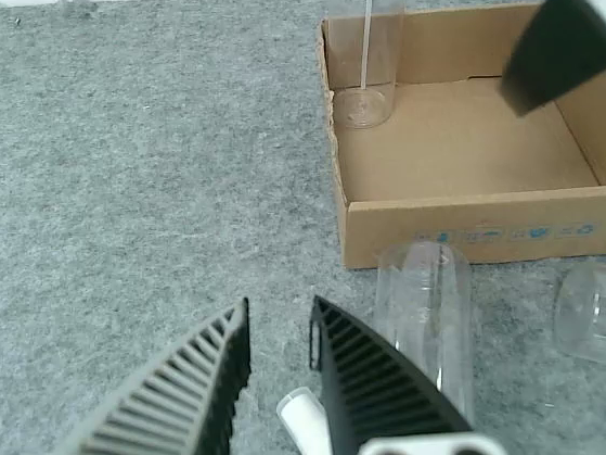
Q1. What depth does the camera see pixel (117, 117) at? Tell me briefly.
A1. Estimated at 0.337m.

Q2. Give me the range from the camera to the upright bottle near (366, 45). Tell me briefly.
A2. It's about 0.298m away.

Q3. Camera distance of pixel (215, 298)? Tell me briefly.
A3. 0.250m.

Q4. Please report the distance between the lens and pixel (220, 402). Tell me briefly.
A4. Depth: 0.092m.

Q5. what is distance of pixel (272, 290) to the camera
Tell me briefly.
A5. It's 0.251m away.

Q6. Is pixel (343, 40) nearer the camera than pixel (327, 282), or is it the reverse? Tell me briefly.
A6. That would be pixel (327, 282).

